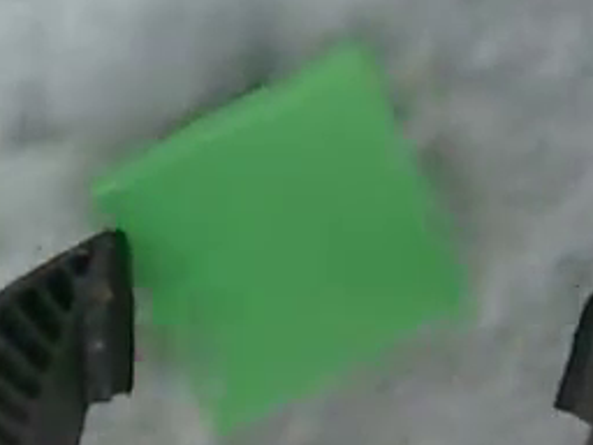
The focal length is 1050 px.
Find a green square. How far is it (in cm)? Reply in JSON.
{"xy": [290, 239], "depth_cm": 13.1}
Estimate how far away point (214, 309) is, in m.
0.131
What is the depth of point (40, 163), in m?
0.132
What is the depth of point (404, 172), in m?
0.132
